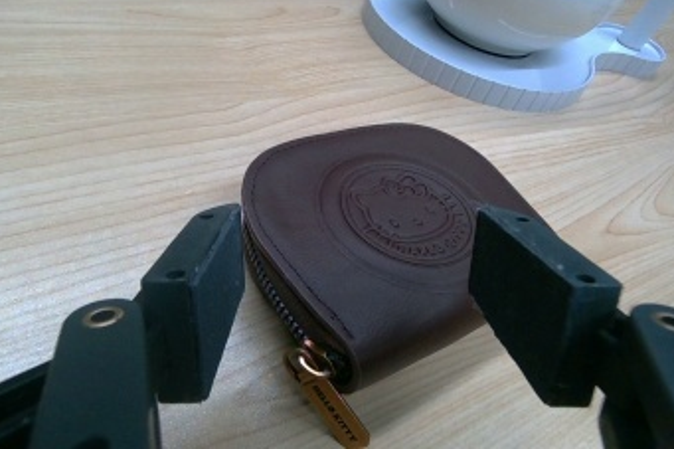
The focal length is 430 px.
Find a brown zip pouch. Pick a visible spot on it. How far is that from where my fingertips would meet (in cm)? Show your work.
Where the fingertips would meet: pixel (353, 240), depth ≈ 11.4 cm
Brown zip pouch: pixel (364, 196), depth ≈ 14.7 cm
Forward = object depth − fingertip depth = 14.7 − 11.4 = 3.3 cm
Right of the fingertips ≈ 0.7 cm
Down from the fingertips ≈ -1.3 cm
Total distance = √(forward² + right² + down²) = √(3.3² + 0.7² + (-1.3)²) = 3.6 cm
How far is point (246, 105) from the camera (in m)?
0.212
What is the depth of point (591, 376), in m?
0.071
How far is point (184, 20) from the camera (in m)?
0.251
